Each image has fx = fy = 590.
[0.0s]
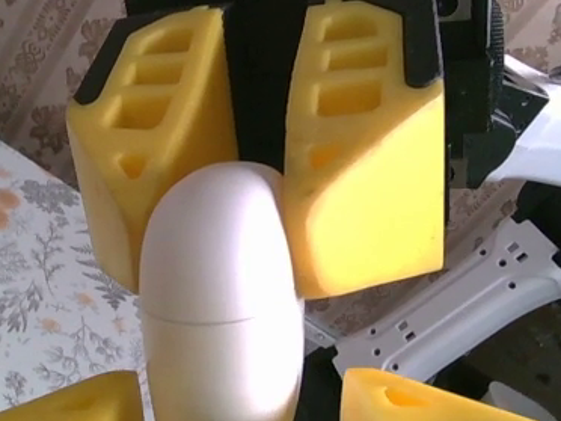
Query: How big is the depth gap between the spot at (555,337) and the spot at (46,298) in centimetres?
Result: Something like 118.2 cm.
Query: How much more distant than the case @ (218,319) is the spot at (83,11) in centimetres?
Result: Depth difference is 60.5 cm.
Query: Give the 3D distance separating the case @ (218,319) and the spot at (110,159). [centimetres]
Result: Just about 3.6 cm.
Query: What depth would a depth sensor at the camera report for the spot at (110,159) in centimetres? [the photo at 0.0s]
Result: About 9.5 cm.
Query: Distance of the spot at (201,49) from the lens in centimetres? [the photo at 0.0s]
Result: That's 11.6 cm.
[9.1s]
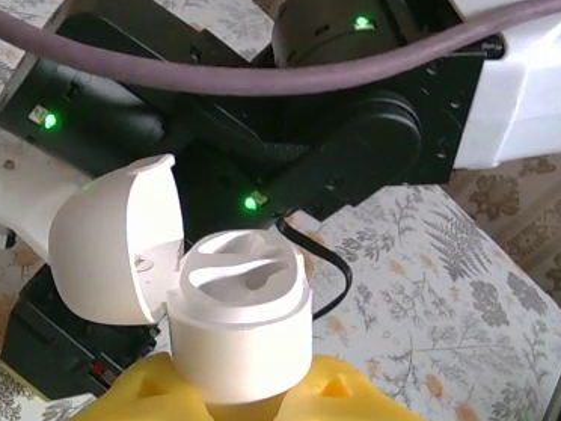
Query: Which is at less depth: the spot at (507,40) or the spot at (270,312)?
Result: Should be the spot at (270,312).
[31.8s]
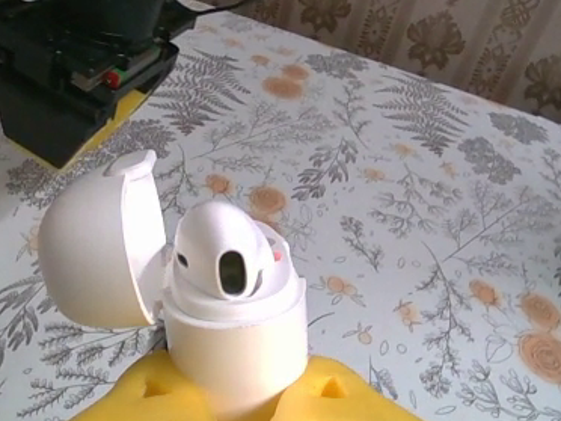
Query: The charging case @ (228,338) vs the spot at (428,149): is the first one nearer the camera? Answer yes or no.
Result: yes
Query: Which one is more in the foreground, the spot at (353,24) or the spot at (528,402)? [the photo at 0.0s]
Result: Looks like the spot at (353,24).
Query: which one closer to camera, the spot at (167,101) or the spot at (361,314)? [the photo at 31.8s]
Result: The spot at (361,314) sits closer.
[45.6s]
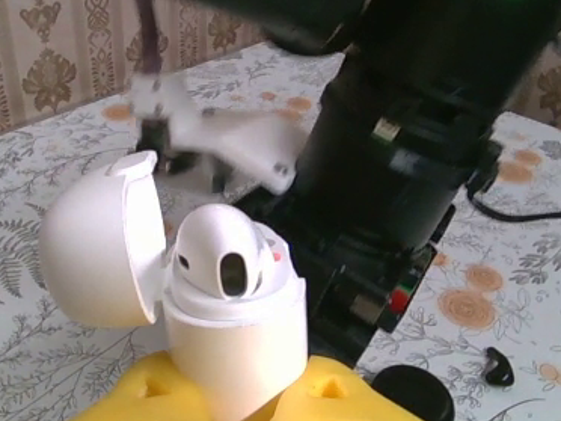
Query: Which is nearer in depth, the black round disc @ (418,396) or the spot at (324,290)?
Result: The spot at (324,290) sits closer.
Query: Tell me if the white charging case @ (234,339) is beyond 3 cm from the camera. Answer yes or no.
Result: yes
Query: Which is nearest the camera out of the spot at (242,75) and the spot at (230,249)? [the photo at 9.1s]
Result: The spot at (230,249) is closest.
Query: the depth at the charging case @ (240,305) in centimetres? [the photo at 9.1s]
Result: Roughly 7.7 cm.
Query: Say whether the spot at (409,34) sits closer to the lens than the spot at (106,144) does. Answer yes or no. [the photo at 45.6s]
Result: yes
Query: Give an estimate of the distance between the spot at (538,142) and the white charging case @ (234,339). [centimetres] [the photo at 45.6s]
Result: Looks like 65.1 cm.
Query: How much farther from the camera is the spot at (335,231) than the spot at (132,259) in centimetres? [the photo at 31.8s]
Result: 35.6 cm more distance.
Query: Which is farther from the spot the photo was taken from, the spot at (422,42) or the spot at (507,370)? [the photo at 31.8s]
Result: I think the spot at (422,42).
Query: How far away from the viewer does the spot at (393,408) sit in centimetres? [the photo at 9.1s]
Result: Its depth is about 7.7 cm.
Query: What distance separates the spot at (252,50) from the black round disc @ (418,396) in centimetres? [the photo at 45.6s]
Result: I get 58.0 cm.
